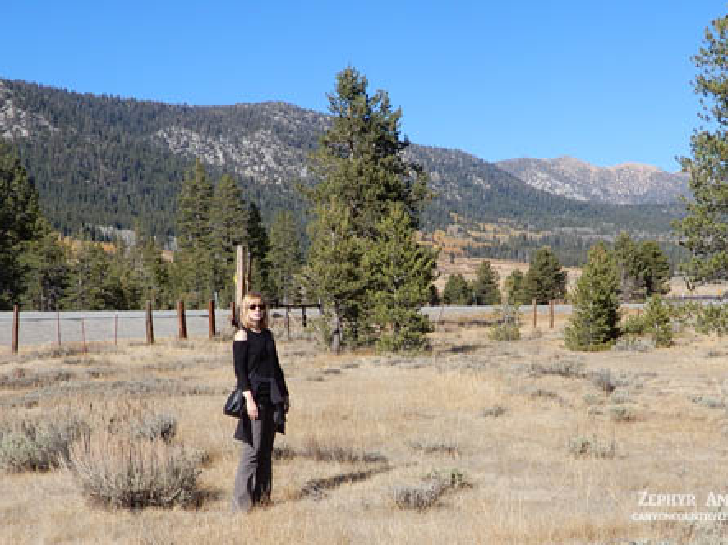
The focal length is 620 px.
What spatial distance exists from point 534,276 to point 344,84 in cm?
4597

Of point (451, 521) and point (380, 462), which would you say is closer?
point (451, 521)

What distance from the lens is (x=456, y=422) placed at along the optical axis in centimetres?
1036

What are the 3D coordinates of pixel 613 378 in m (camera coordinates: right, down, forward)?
(5.70, 2.45, 15.23)

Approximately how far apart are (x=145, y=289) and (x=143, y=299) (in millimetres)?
1375

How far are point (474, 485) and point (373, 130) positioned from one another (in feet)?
76.0

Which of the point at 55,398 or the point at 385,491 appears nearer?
the point at 385,491

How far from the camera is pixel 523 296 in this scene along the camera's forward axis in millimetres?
69973

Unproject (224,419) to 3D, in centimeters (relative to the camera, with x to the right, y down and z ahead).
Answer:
(-224, 236, 975)

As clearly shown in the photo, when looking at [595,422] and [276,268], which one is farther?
[276,268]

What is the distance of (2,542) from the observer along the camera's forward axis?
4.35m

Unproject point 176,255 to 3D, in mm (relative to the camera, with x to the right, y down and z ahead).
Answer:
(-19217, -1778, 61782)

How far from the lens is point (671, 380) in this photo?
643 inches

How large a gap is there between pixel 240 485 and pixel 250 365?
1.07 metres

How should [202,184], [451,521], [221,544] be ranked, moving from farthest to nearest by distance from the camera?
[202,184]
[451,521]
[221,544]

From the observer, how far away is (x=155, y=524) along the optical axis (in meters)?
4.93

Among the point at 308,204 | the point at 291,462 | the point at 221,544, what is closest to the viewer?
the point at 221,544

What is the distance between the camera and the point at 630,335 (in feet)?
86.7

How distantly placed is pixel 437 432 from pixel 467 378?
527 centimetres

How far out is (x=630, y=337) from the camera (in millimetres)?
26128

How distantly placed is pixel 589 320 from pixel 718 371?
720 centimetres

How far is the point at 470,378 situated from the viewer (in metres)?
14.6

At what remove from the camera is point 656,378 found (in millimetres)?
16682
